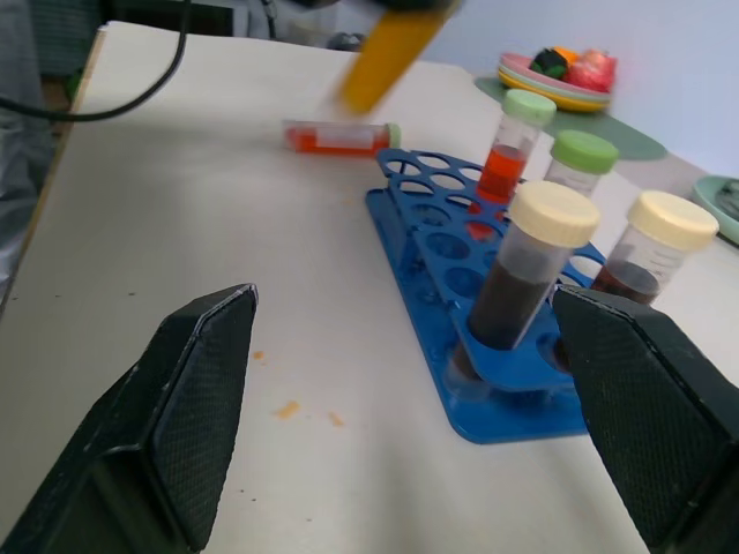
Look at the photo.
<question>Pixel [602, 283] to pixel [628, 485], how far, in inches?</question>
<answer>~7 inches</answer>
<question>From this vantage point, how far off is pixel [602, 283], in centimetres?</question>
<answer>~23 centimetres</answer>
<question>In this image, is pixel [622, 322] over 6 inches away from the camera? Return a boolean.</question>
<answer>false</answer>
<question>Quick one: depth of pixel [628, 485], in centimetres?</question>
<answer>~7 centimetres</answer>
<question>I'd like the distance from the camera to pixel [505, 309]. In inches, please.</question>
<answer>~8 inches</answer>
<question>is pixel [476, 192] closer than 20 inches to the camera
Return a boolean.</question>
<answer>true</answer>
